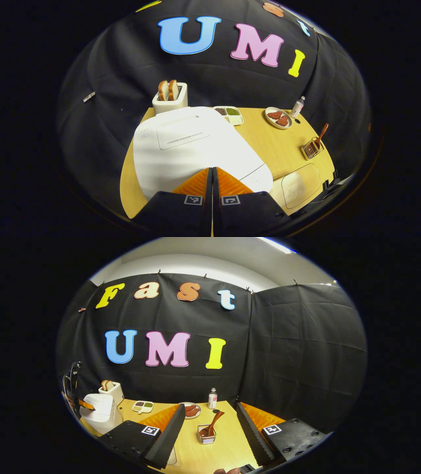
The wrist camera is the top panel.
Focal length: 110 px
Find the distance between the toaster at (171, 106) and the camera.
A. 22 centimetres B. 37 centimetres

B

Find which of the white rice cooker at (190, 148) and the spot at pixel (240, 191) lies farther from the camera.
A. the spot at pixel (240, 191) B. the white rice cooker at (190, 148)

B

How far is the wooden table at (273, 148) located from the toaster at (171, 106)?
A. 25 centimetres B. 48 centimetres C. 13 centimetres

B

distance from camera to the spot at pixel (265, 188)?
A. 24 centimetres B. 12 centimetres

B

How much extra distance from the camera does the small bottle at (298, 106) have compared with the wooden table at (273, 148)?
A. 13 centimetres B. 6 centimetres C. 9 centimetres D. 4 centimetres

A

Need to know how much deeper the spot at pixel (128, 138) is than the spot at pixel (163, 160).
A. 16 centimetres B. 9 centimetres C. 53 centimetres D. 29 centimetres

C

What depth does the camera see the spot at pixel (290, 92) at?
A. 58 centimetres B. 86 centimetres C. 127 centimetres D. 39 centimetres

A

